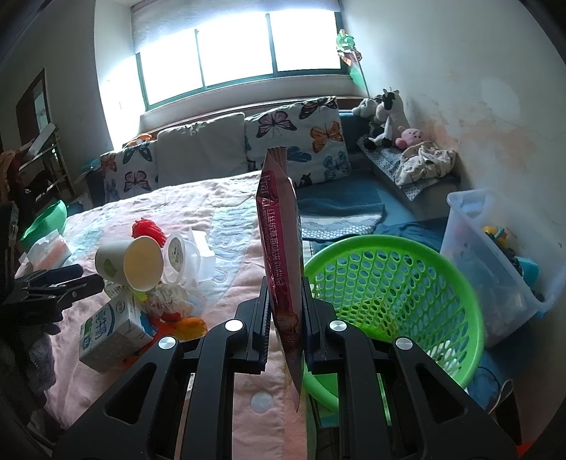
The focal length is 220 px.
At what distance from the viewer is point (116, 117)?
1.25 m

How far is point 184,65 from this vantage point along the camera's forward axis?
60.73 inches

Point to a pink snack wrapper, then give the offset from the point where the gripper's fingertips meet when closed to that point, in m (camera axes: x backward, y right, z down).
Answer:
(281, 248), offset (0.041, -0.002, -0.028)

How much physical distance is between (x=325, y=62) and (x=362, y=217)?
174.0 cm

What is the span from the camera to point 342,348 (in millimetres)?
65

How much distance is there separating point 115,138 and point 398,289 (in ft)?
6.73

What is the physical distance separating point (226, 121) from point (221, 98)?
0.85 meters

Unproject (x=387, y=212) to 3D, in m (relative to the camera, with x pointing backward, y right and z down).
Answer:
(-0.895, 0.459, -0.070)

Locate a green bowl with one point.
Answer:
(46, 219)

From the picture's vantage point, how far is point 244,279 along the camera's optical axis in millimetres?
300

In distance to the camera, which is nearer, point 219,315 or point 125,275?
point 125,275

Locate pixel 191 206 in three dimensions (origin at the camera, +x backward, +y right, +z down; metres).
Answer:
(-0.497, -0.228, -0.053)

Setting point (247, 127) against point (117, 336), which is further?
point (247, 127)

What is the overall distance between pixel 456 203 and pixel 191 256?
662 millimetres

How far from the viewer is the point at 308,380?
0.17 meters

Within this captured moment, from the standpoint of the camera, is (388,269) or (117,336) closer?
(117,336)

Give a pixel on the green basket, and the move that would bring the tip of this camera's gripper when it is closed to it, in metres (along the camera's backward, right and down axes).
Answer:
(460, 283), offset (-0.105, 0.256, 0.045)

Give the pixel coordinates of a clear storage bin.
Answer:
[502,248]

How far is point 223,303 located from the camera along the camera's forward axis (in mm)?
271

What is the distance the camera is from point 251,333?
7.4 centimetres

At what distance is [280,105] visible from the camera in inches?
57.11
